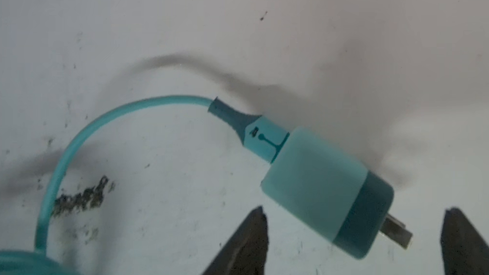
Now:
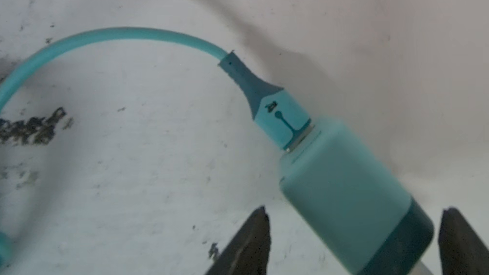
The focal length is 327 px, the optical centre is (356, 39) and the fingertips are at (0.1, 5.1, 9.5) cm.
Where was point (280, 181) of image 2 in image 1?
[261, 187]
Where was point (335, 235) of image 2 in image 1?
[312, 215]
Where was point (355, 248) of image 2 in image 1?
[328, 220]
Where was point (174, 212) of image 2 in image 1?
[202, 236]
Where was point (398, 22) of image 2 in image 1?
[350, 34]
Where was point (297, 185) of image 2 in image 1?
[272, 186]
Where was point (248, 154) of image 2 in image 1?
[251, 176]
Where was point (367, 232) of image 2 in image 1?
[336, 206]
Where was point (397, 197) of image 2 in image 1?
[356, 174]
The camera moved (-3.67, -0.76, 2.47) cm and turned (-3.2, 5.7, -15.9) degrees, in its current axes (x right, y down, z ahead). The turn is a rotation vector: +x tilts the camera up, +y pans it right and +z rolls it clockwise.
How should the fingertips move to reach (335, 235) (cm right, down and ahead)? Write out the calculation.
Same point in image 1: (312, 215)
Lens distortion: small
Corrected for the turn = (312, 215) rotated by (3.2, -5.7, 15.9) degrees = (236, 173)
Disparity in x = 236 - 335 = -99 px
Pixels from centre = 236 - 356 = -120 px
Depth = (focal length × move right - pixels from centre × move ahead) / disparity = (327 × (-3.67) - (-120) × 2.47) / (-99) = (-1200.09 - (-296.4)) / (-99) = -903.69 / (-99) = 9.1 cm
Right of the camera ≈ -0.6 cm
Down from the camera ≈ 5.1 cm
From the fingertips = (right, down, depth) - fingertips = (-0.6, 5.1, 9.1) - (0.1, 5.1, 9.5) = (-0.7, 0.0, -0.4) cm
Between the fingers? yes
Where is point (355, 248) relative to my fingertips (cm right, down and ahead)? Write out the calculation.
Same point in image 1: (328, 220)
Lens distortion: small
Corrected for the turn = (328, 220) rotated by (3.2, -5.7, 15.9) degrees = (250, 182)
Disparity in x = 250 - 355 = -105 px
Pixels from centre = 250 - 356 = -106 px
Depth = (focal length × move right - pixels from centre × move ahead) / disparity = (327 × (-3.67) - (-106) × 2.47) / (-105) = (-1200.09 - (-261.82)) / (-105) = -938.27 / (-105) = 8.9 cm
Right of the camera ≈ 0.0 cm
Down from the camera ≈ 5.3 cm
From the fingertips = (right, down, depth) - fingertips = (0.0, 5.3, 8.9) - (0.1, 5.1, 9.5) = (-0.1, 0.2, -0.6) cm
Between the fingers? yes
